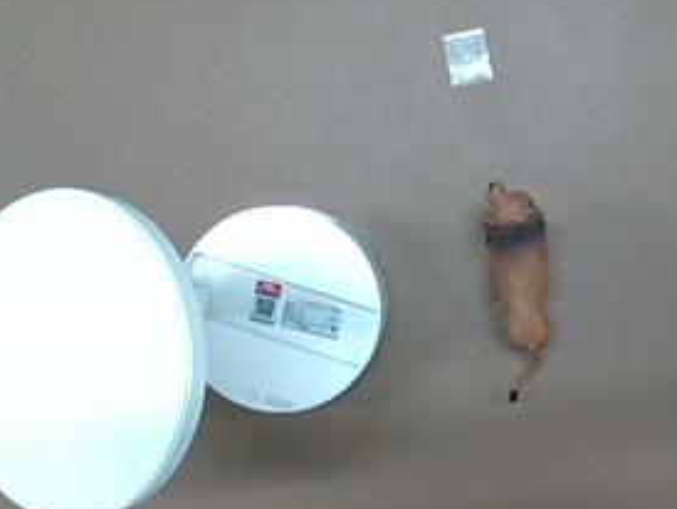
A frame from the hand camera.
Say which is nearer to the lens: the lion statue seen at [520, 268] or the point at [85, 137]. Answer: The closer one is the lion statue seen at [520, 268].
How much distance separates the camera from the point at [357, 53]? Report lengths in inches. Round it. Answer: Maybe 22 in.
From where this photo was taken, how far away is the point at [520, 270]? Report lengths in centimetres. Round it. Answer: Approximately 50 cm.
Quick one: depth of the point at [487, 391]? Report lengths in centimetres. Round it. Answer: Roughly 56 cm.
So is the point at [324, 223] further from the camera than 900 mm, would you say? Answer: no
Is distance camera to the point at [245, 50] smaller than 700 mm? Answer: yes
